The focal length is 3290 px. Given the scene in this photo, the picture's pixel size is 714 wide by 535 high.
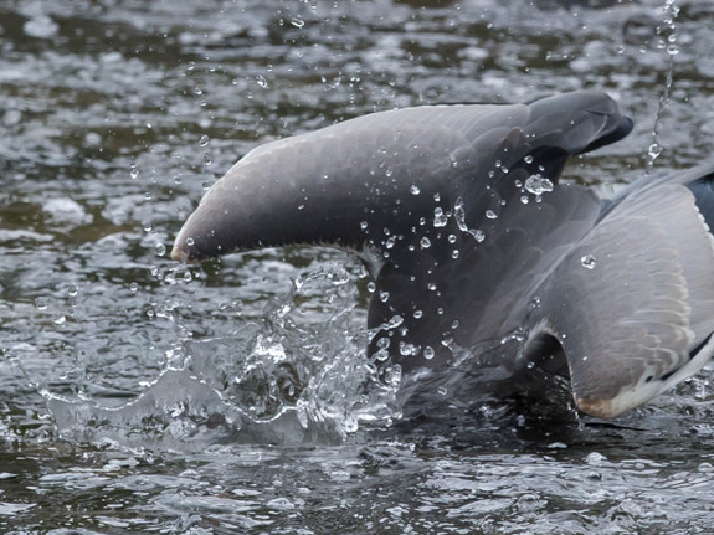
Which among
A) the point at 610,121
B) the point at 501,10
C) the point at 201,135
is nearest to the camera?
the point at 610,121

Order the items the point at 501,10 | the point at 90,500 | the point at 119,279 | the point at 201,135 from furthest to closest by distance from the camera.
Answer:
the point at 501,10 → the point at 201,135 → the point at 119,279 → the point at 90,500

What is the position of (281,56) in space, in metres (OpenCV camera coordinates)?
(-0.37, -1.03, 16.00)

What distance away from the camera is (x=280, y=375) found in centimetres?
920

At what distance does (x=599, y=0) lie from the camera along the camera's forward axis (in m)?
17.6

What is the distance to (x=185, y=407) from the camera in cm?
879

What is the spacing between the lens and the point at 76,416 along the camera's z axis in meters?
8.69

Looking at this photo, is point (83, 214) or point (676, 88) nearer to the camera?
point (83, 214)

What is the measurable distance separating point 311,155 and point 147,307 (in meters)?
1.68

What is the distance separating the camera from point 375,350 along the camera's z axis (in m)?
8.80

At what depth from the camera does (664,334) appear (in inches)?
305

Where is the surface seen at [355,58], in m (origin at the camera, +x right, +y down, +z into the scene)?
(-0.01, -1.00, 15.81)

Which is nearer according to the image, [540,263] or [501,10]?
[540,263]

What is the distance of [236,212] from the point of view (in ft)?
28.3

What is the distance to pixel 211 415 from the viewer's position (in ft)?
28.8

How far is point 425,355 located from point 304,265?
2.86 meters

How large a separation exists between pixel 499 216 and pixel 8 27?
329 inches

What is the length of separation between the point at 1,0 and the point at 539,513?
10.9 metres

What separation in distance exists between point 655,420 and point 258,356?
4.09ft

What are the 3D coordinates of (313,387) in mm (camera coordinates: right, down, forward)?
(-117, 324, 8860)

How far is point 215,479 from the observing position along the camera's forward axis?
782 cm

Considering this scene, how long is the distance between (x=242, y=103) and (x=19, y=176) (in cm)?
200

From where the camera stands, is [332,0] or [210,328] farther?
[332,0]
